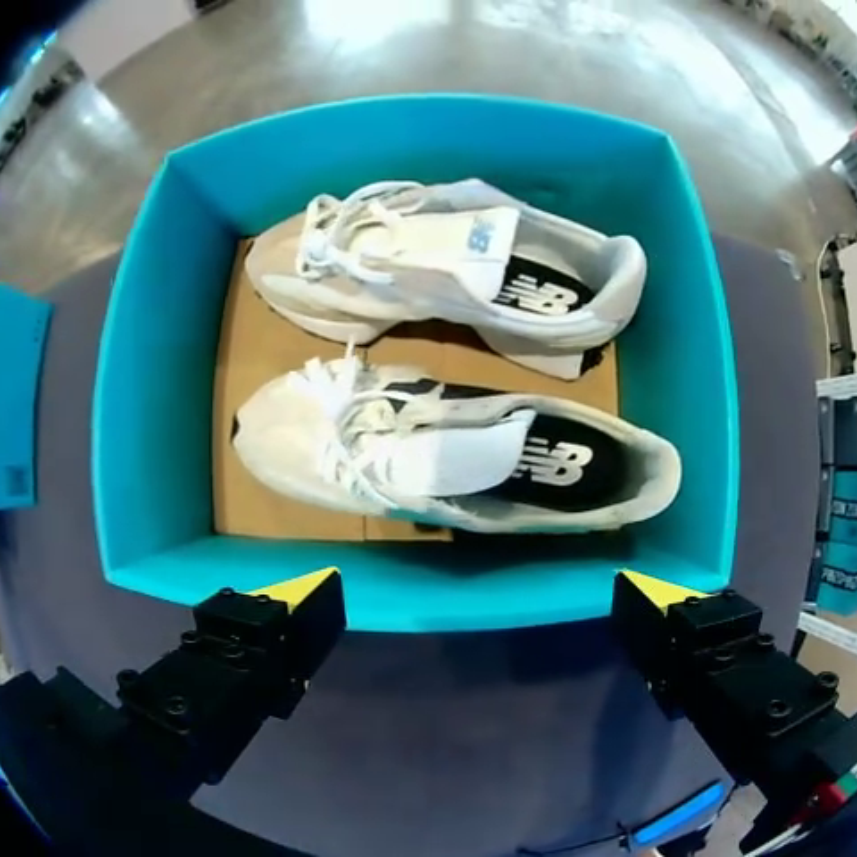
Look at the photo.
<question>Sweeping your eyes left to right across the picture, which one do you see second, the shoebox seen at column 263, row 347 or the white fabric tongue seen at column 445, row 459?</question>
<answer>the white fabric tongue</answer>
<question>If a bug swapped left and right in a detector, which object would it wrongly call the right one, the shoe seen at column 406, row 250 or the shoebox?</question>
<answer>the shoebox</answer>
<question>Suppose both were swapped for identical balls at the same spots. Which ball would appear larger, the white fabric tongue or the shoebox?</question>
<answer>the white fabric tongue</answer>
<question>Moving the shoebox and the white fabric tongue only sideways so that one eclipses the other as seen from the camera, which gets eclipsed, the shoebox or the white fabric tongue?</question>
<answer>the shoebox</answer>
